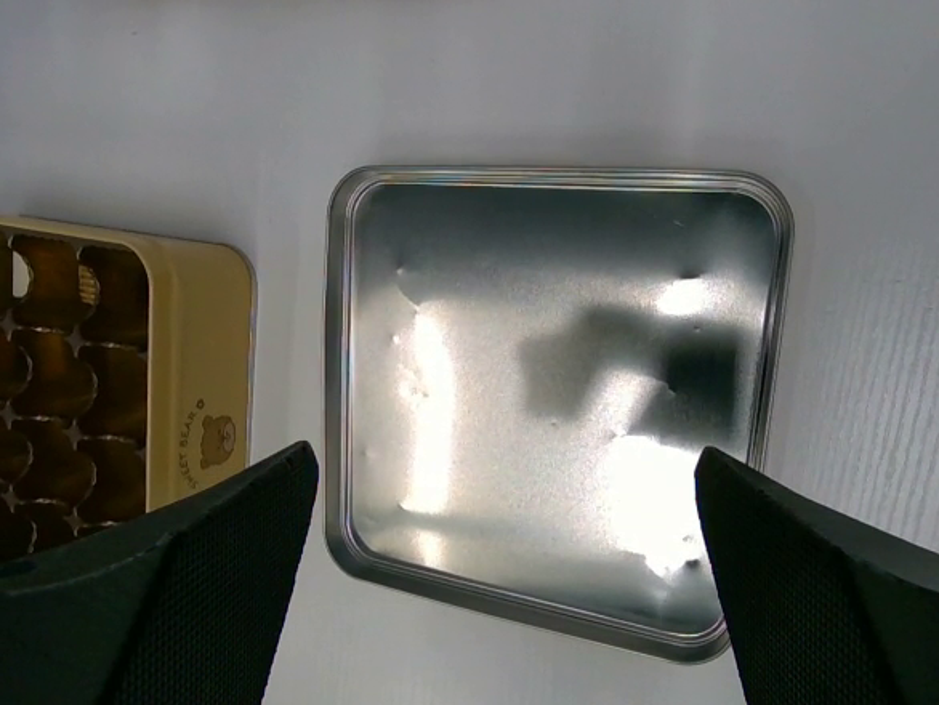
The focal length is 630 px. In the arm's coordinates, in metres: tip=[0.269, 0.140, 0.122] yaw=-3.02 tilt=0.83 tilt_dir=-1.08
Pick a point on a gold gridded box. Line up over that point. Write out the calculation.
Gold gridded box: pixel (125, 343)
Spot straight below the gripper: (606, 400)
Gap right in the picture ≈ -0.203 m
Gap up in the picture ≈ 0.019 m
Picture right, in the arm's axes = (cos(yaw), sin(yaw)) = (cos(-3.02), sin(-3.02)) = (-0.993, -0.121)
Picture up, in the arm's axes = (-sin(yaw), cos(yaw)) = (0.121, -0.993)
Move = gap right · picture right + gap up · picture up = -0.203 · (-0.993, -0.121) + 0.019 · (0.121, -0.993) = (0.204, 0.006) m
Goal = tip + move = (0.269, 0.140) + (0.204, 0.006) = (0.473, 0.146) m
Length of the move = √(0.204² + 0.006²) = 0.204 m
Lined up to begin with (within 0.02 m)? 0.204 ≥ 0.02, so no
